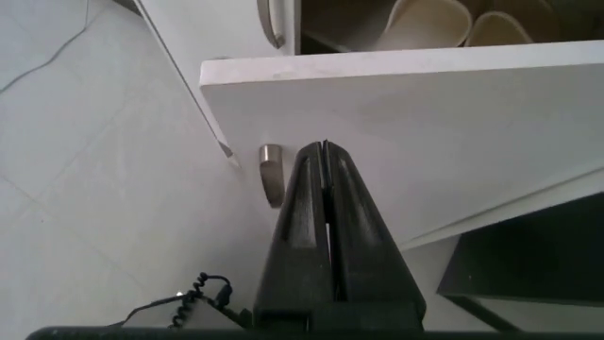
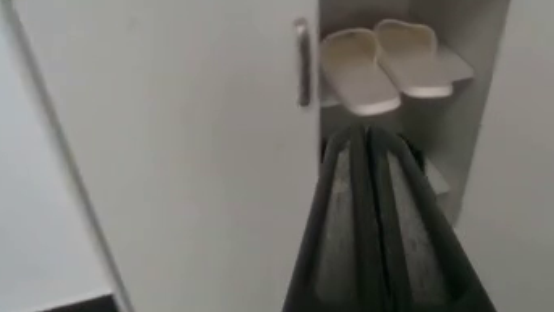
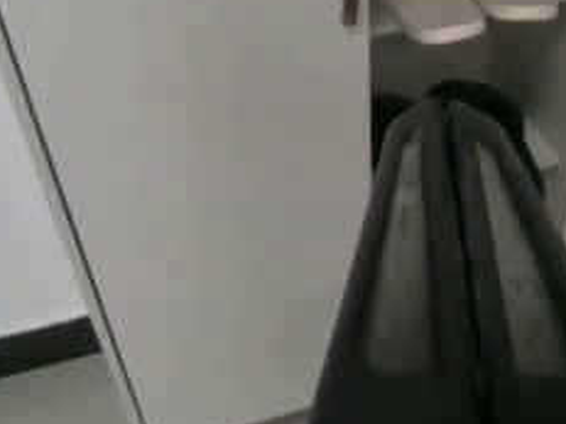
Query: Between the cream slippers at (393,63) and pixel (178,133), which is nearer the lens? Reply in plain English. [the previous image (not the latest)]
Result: Looking at pixel (178,133) and the cream slippers at (393,63), what sits nearer the lens is pixel (178,133).
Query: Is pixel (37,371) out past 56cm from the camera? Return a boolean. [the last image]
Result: true
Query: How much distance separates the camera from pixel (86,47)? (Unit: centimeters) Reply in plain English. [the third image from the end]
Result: Pixel (86,47) appears at a camera distance of 110.9cm.
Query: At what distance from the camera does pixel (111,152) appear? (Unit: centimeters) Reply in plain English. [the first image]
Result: The picture puts pixel (111,152) at a depth of 94.5cm.
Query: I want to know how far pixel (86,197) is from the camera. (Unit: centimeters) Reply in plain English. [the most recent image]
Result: The estimated depth of pixel (86,197) from the camera is 58.8cm.
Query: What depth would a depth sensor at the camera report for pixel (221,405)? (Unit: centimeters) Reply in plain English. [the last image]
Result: The distance from the camera to pixel (221,405) is 79.9cm.
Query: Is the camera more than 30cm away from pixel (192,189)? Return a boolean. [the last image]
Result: true
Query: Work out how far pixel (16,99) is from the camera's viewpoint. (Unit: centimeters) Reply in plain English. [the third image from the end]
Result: The range from the camera to pixel (16,99) is 104.6cm.
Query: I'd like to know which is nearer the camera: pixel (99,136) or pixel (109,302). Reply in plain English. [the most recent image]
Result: Between pixel (99,136) and pixel (109,302), the one that comes first in depth is pixel (99,136).
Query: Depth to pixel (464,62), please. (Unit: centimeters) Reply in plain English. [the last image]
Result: From where the picture was taken, pixel (464,62) is about 93.7cm away.
